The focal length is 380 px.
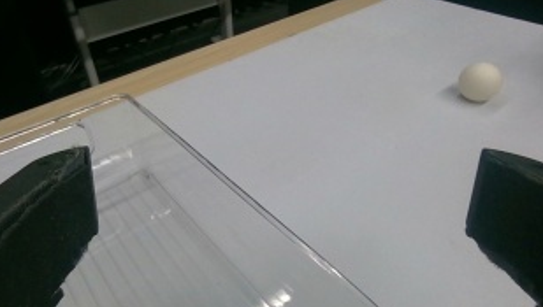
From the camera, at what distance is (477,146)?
36.1cm

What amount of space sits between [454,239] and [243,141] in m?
0.19

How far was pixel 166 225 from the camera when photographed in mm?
287

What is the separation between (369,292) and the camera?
0.822 ft

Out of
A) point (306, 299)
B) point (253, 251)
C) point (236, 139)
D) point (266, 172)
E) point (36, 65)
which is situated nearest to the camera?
point (306, 299)

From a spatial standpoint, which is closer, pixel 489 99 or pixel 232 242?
pixel 232 242

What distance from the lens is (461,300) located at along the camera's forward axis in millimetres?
247

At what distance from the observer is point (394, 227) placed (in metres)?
0.29

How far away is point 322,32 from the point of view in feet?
1.83

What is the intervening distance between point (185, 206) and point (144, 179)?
50 millimetres

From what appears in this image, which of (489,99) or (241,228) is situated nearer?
(241,228)

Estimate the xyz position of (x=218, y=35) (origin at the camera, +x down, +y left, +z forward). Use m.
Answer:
(-0.695, 0.313, 2.204)

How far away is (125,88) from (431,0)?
20.55 inches

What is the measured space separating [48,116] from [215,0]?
170.6 centimetres

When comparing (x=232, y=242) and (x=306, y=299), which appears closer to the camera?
(x=306, y=299)

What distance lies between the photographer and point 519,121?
0.39 m

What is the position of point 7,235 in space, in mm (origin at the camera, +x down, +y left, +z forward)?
(13, 41, 57)

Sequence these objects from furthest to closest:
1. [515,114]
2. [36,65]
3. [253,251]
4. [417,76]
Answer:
1. [36,65]
2. [417,76]
3. [515,114]
4. [253,251]

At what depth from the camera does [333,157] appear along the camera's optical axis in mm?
349

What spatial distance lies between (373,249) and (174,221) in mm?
146

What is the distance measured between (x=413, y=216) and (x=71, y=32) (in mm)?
1634

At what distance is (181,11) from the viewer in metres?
1.85

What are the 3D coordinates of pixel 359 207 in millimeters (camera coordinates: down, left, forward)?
(42, -68, 304)
